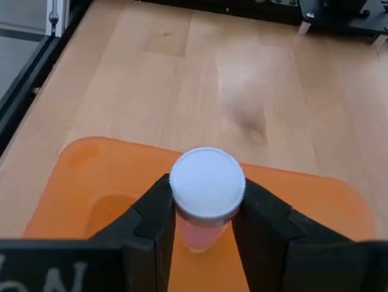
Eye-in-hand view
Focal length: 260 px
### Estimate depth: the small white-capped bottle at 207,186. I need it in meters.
~0.086 m

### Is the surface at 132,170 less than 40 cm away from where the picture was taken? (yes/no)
Yes

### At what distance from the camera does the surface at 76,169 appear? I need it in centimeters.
~16.2 cm

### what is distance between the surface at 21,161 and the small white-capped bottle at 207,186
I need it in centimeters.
~19.8 cm

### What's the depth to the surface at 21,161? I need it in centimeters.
~21.3 cm

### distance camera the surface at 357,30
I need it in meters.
~0.370 m

